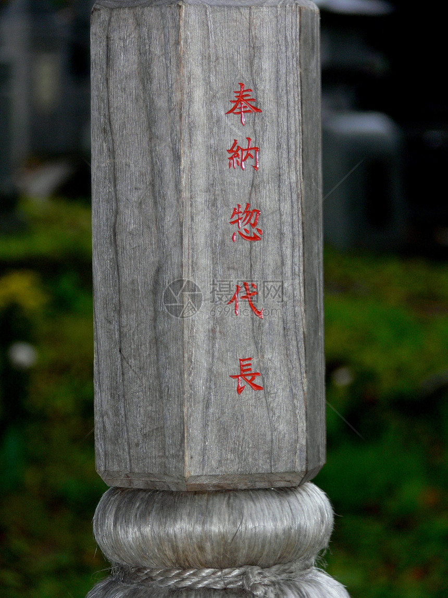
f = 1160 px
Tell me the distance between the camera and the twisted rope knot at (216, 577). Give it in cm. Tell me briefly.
Around 65.5cm.

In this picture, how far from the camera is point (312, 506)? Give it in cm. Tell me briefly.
It's about 67.7cm away.

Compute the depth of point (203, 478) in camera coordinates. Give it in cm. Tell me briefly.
64.1cm.

